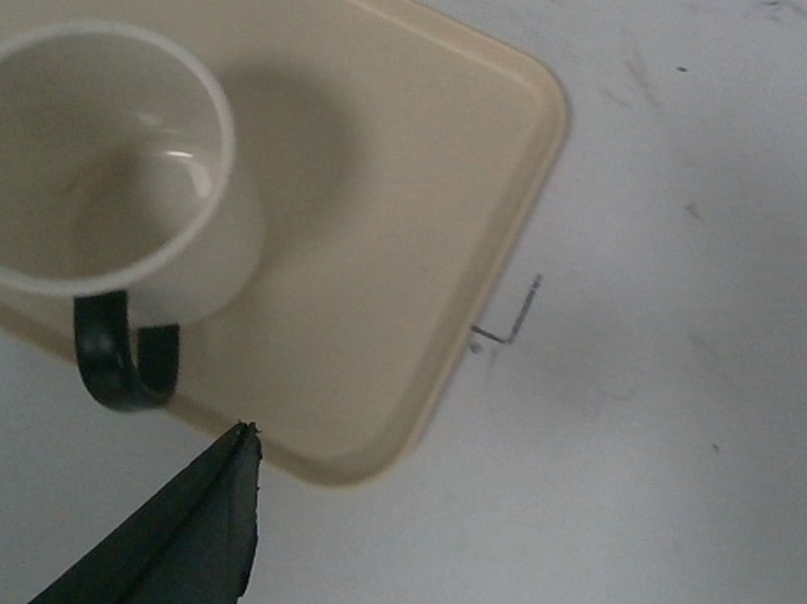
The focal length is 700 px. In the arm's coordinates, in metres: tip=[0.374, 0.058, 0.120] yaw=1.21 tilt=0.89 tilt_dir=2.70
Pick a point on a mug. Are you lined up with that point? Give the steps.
Mug: at (86, 179)
Where the gripper would land, going straight down: (422, 494)
Gap right in the image ≈ -0.151 m
Gap up in the image ≈ 0.126 m
Image right, in the arm's axes = (cos(yaw), sin(yaw)) = (cos(1.21), sin(1.21)) = (0.353, 0.936)
Image up, in the arm's axes = (-sin(yaw), cos(yaw)) = (-0.936, 0.353)
Move = gap right * image right + gap up * image up = -0.151 * (0.353, 0.936) + 0.126 * (-0.936, 0.353) = (-0.171, -0.097) m
Goal = tip + move = (0.374, 0.058) + (-0.171, -0.097) = (0.203, -0.039) m
Length of the move = sqrt((-0.171)^2 + (-0.097)^2) = 0.197 m
Lined up (within 0.02 m)? 0.197 >= 0.02, so no
